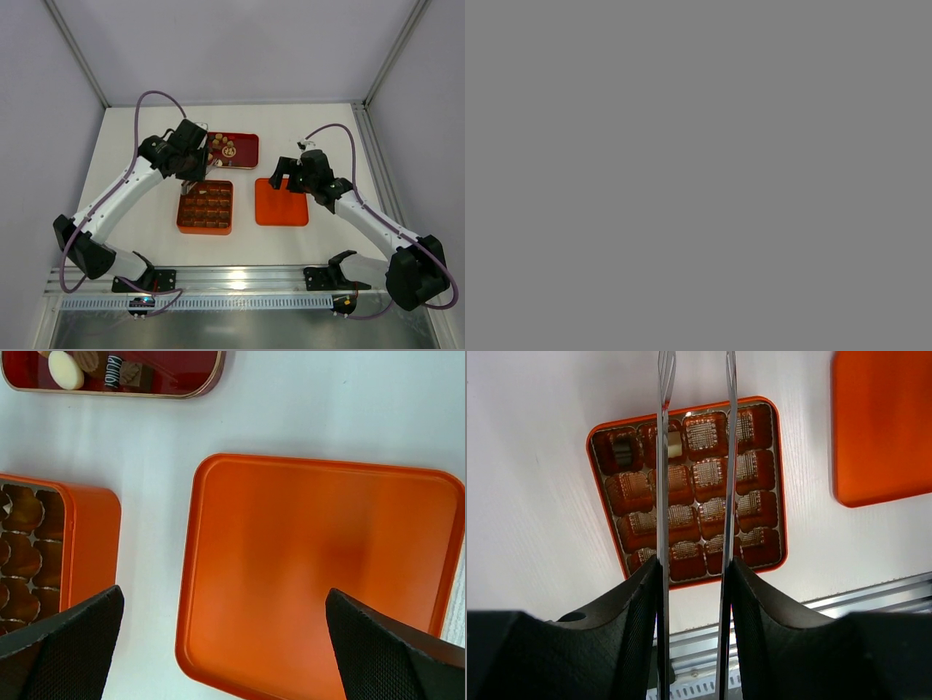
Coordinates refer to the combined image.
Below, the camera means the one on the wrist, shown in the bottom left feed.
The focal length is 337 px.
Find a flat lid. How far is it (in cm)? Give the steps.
Pixel: (323, 582)
Edge pixels: (182, 580), (446, 609)
Span in pixels = sqrt((446 - 182)^2 + (609 - 580)^2) = 266 px
Physical span ≈ 19.2 cm
Depth = focal length * physical span / span in pixels = 337 * 19.2 / 266 = 24.3 cm
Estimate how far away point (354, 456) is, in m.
0.23
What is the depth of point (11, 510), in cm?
30.4
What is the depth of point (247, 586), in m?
0.26
